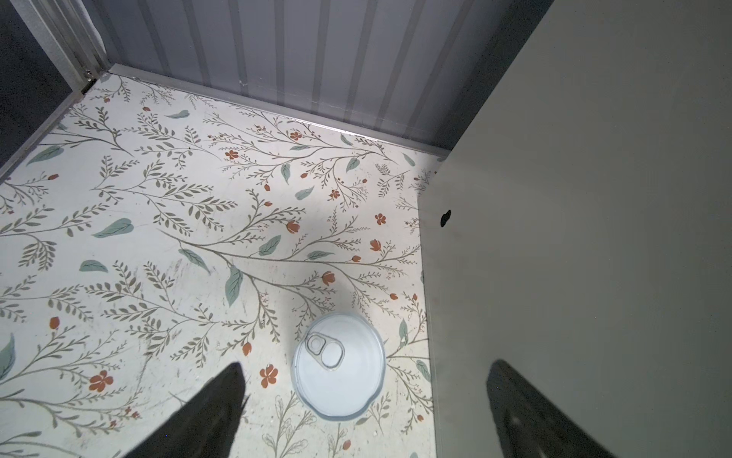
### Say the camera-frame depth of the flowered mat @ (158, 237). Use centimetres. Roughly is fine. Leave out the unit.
27

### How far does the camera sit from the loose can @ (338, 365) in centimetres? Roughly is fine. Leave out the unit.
20

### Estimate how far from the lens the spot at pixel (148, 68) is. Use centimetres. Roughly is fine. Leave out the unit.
40

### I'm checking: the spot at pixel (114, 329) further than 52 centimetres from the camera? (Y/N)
N

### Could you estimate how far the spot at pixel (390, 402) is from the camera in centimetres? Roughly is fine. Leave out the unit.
25

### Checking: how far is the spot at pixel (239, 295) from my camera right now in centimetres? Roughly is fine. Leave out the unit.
26

